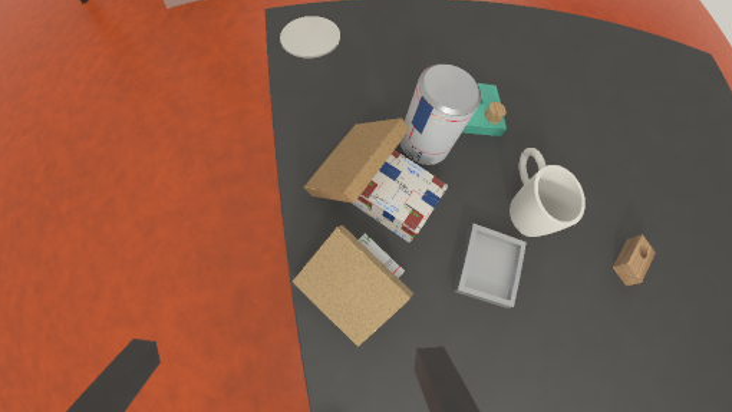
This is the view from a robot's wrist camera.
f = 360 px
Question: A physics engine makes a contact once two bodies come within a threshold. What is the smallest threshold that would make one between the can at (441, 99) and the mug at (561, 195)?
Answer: 88 millimeters.

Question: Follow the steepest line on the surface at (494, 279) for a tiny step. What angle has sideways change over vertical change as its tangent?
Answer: 90°.

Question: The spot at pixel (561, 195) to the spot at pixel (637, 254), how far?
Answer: 157 millimeters.

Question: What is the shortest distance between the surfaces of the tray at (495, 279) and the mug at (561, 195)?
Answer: 13 millimeters.

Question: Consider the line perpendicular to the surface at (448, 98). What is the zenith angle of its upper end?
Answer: 0°.

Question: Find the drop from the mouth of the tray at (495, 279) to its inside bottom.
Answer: 11 millimeters.

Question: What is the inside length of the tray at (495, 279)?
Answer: 68 millimeters.

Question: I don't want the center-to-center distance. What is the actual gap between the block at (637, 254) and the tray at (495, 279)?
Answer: 165 millimeters.

